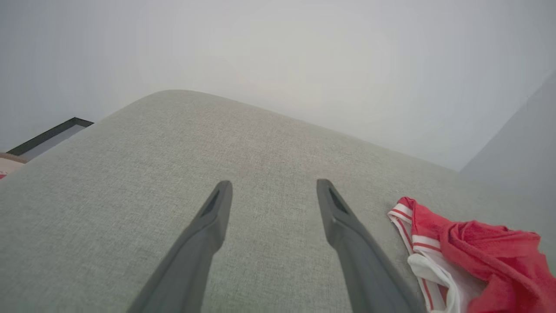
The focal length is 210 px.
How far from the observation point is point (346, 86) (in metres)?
0.597

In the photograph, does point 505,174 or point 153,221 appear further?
point 505,174

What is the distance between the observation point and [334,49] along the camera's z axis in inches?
21.60

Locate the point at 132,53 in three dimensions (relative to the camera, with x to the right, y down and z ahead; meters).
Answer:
(-0.449, -0.348, 0.632)

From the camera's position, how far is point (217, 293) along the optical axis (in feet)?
0.542

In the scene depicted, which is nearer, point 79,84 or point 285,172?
point 285,172

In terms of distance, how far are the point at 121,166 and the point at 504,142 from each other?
104.1 centimetres

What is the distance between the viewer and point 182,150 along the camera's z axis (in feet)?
0.912

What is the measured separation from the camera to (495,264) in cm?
16.6

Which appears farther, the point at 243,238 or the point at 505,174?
the point at 505,174

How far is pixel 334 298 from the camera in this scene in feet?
0.590

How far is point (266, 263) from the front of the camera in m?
0.189

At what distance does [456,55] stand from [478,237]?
0.523 meters

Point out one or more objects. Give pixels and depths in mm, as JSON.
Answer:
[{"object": "garment", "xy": [469, 252], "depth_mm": 185}]

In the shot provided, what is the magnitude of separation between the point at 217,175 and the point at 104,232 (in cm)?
11.8

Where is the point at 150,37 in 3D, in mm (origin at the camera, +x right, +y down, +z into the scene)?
(-374, -374, 598)

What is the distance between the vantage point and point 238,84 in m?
0.641

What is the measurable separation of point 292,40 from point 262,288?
0.575 m
